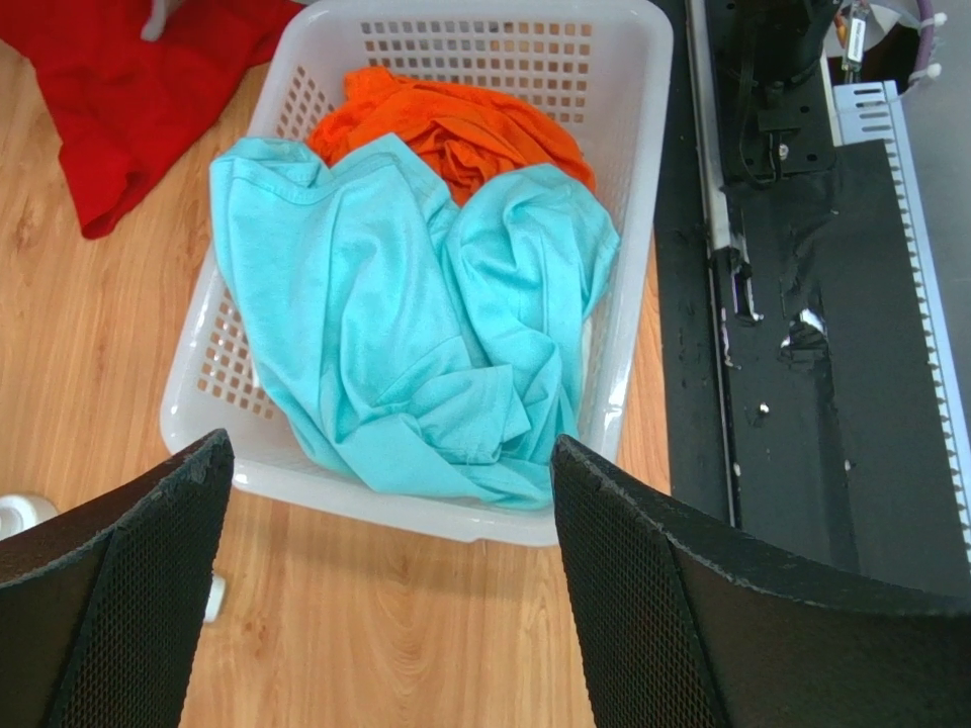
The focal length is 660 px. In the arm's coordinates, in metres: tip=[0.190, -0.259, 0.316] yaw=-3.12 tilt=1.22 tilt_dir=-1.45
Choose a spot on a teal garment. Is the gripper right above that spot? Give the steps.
Teal garment: pixel (418, 299)
Going straight down, the gripper lands at: (494, 535)
Offset right in the image: about -0.039 m
Offset up in the image: about 0.135 m
Image right, in the arm's axes = (cos(yaw), sin(yaw)) = (cos(-3.12), sin(-3.12)) = (-1.000, -0.022)
Image up, in the arm's axes = (-sin(yaw), cos(yaw)) = (0.022, -1.000)
Move = offset right * image right + offset up * image up = -0.039 * (-1.000, -0.022) + 0.135 * (0.022, -1.000) = (0.042, -0.134) m
New position = tip + move = (0.190, -0.259) + (0.042, -0.134) = (0.232, -0.393) m
Length of the move = sqrt(0.042^2 + (-0.134)^2) = 0.140 m
Lined up (within 0.02 m)? 0.140 >= 0.02, so no
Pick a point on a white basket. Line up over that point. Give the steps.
White basket: pixel (575, 54)
Going straight down, the gripper lands at: (494, 535)
Offset right in the image: about 0.064 m
Offset up in the image: about 0.328 m
Image right, in the arm's axes = (cos(yaw), sin(yaw)) = (cos(-3.12), sin(-3.12)) = (-1.000, -0.022)
Image up, in the arm's axes = (-sin(yaw), cos(yaw)) = (0.022, -1.000)
Move = offset right * image right + offset up * image up = 0.064 * (-1.000, -0.022) + 0.328 * (0.022, -1.000) = (-0.057, -0.329) m
New position = tip + move = (0.190, -0.259) + (-0.057, -0.329) = (0.133, -0.588) m
Length of the move = sqrt((-0.057)^2 + (-0.329)^2) = 0.334 m
Lined up before moving (within 0.02 m)? 0.334 >= 0.02, so no
